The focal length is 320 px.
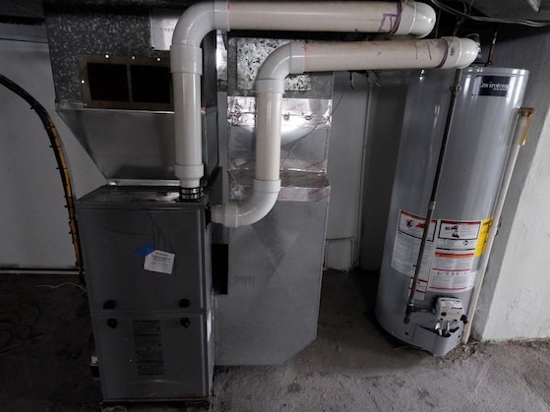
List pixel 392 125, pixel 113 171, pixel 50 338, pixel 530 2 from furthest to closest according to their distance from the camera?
pixel 392 125 > pixel 50 338 > pixel 113 171 > pixel 530 2

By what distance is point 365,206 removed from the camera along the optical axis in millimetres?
2458

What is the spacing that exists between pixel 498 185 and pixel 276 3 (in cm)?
131

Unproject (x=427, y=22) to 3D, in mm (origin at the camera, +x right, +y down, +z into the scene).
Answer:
(528, -637, 1092)

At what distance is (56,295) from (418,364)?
2.33 meters

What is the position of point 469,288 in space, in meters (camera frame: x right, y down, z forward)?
(1.04, 0.44, 1.68)

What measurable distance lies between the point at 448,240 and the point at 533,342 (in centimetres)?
95

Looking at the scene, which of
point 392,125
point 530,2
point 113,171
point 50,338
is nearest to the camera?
point 530,2

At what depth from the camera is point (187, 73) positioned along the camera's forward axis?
3.42 feet

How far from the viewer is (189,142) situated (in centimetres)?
110

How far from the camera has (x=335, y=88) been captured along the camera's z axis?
2179mm

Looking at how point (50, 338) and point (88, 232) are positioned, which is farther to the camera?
point (50, 338)

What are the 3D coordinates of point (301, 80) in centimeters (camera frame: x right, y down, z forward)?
(11, -51, 128)

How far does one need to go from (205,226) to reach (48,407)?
1.13 meters

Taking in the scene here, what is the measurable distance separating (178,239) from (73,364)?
106 centimetres

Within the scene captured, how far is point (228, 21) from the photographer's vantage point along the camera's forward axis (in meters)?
1.05

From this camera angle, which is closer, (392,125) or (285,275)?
(285,275)

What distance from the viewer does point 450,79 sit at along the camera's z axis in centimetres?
138

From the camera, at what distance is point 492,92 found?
1.36m

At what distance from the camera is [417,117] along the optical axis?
1553 mm

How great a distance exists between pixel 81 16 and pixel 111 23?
0.10 meters

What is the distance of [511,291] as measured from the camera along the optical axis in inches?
68.0
